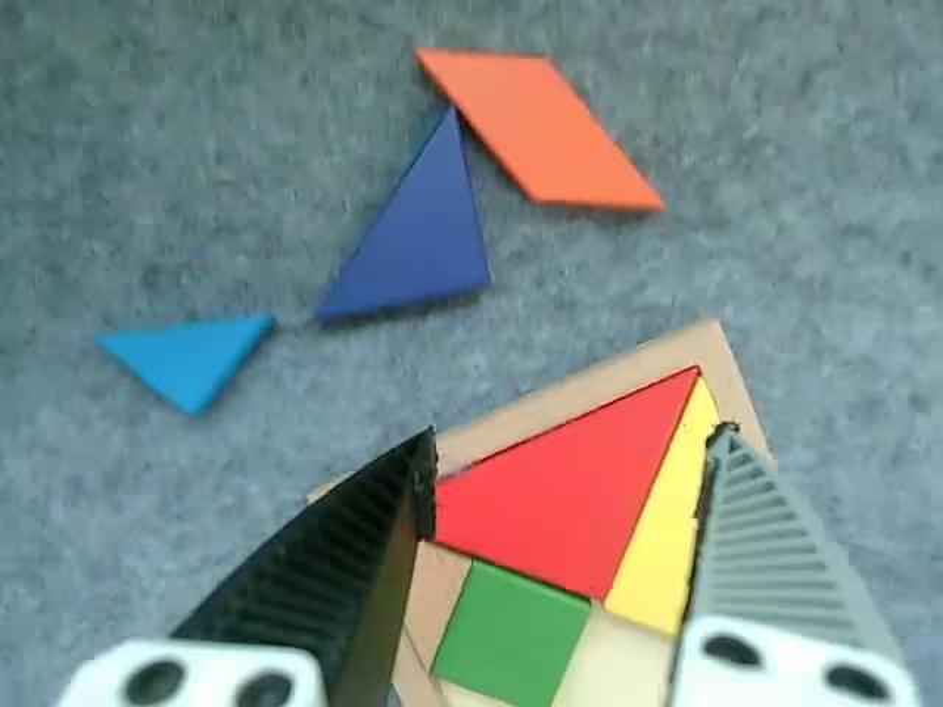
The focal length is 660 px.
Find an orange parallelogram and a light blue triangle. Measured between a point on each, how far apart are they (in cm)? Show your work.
Orange parallelogram: at (538, 124), depth ≈ 17.4 cm
Light blue triangle: at (184, 358), depth ≈ 18.1 cm
Difference across the image ≈ 11.3 cm
Depth difference = 18.1 - 17.4 = 0.7 cm
Straight-line distance = √(difference across the image² + depth difference²) = √(11.3² + 0.7²) = 11.3 cm
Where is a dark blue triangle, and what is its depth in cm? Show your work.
Position in the image: (414, 237)
Edges: (381, 211), (488, 281)
Size in the image = √((488 - 381)² + (281 - 211)²) = 128 px
Real size ≈ 3.4 cm
Depth = focal length · real size / size in the image = 660 · 3.4 / 128 = 17.5 cm
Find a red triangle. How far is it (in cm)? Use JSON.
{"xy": [575, 494], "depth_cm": 18.2}
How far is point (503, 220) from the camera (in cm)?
18.4
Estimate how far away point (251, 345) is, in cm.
18.3
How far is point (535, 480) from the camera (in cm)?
18.1
